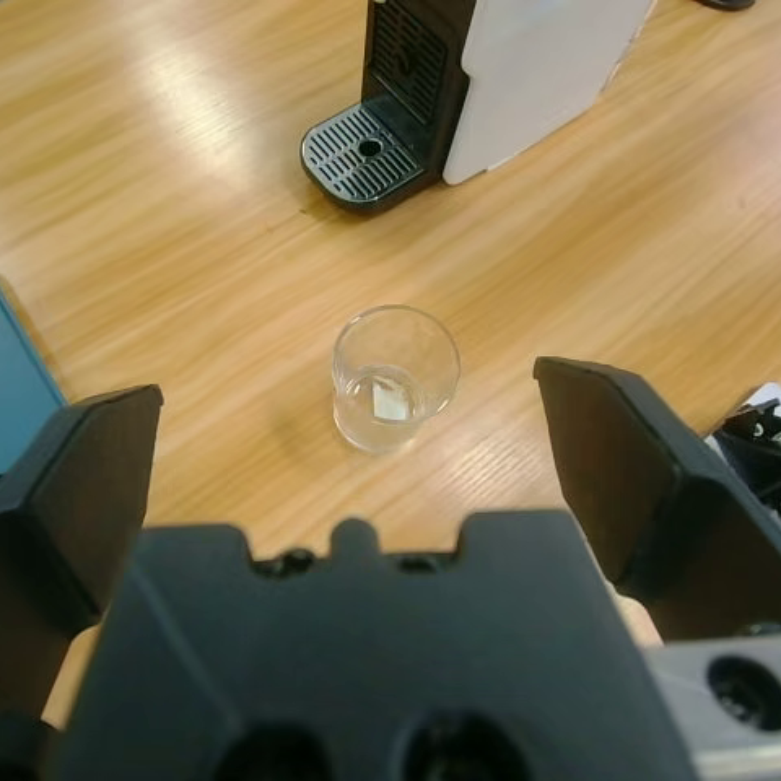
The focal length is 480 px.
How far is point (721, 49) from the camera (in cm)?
47.5
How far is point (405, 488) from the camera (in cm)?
32.8
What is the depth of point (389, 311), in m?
0.28
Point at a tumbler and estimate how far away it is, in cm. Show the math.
Pixel: (396, 379)
Edges: (396, 306), (396, 448)
Span in the image = 448 − 306 = 142 px
Actual span ≈ 9.4 cm
Distance from the camera = focal length × actual span / span in the image = 480 × 9.4 / 142 = 31.8 cm
